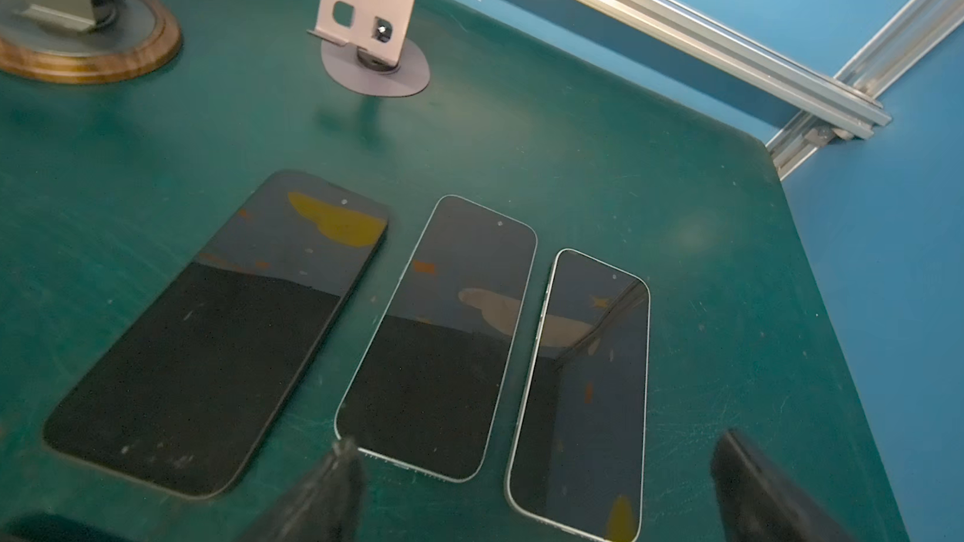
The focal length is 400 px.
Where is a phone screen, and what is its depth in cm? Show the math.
Pixel: (446, 344)
Edges: (398, 465), (500, 214)
Size in the image = √((500 − 398)² + (465 − 214)²) = 271 px
True size ≈ 14.8 cm
Distance = focal length × true size / size in the image = 400 × 14.8 / 271 = 21.8 cm
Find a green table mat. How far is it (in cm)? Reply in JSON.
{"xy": [574, 150], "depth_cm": 35.7}
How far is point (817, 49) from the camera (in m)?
0.440
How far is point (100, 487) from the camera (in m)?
0.145
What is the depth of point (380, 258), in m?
0.234
